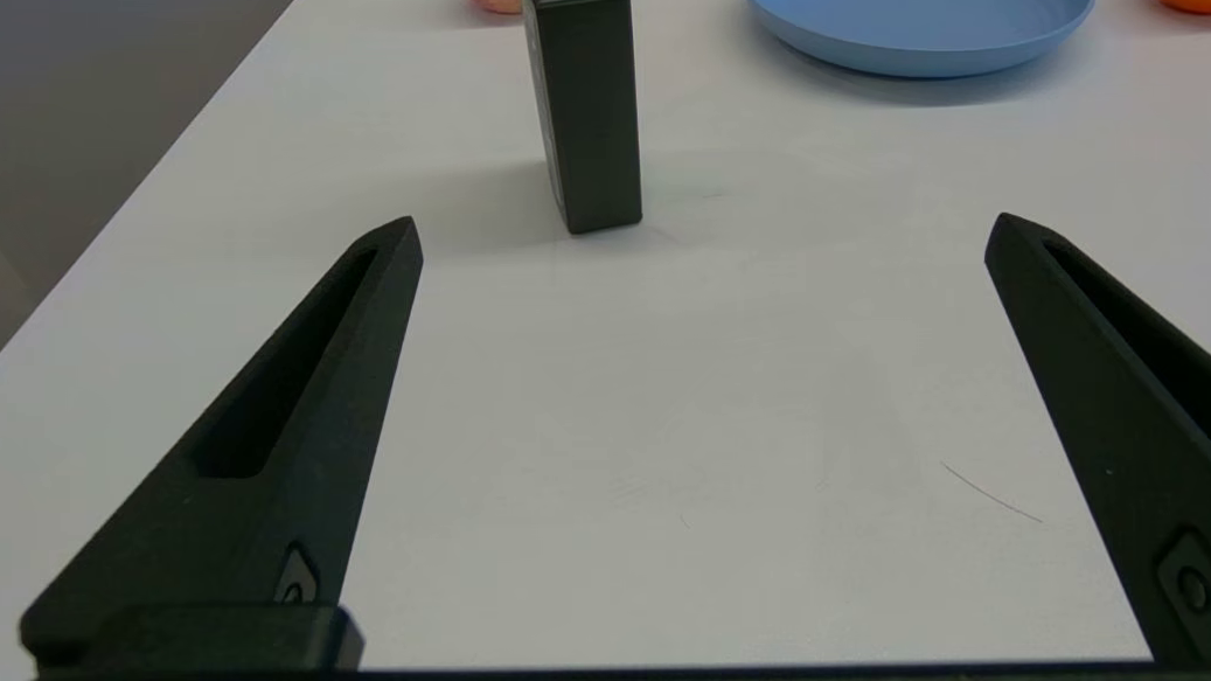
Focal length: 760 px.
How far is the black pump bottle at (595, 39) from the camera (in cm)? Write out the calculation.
Actual size ≈ 3.7 cm
Edges: (528, 43), (632, 38)
Apparent size = √((632 − 528)² + (43 − 38)²) = 104 px
Depth = focal length × actual size ÷ apparent size = 760 × 3.7 ÷ 104 = 27.0 cm
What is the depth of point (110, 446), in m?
0.247
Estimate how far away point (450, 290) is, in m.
0.297
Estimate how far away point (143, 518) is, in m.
0.068
